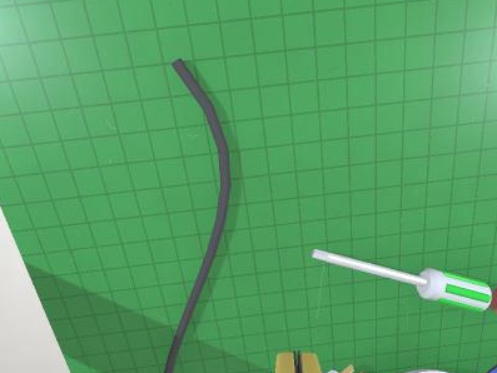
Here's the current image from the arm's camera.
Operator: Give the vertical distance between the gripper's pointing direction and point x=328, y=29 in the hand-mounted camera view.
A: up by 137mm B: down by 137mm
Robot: A: up by 137mm
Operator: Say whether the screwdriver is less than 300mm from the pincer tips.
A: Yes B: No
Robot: A: Yes
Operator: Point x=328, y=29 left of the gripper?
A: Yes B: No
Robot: B: No
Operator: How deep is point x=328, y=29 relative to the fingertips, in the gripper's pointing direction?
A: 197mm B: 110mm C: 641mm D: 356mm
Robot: B: 110mm
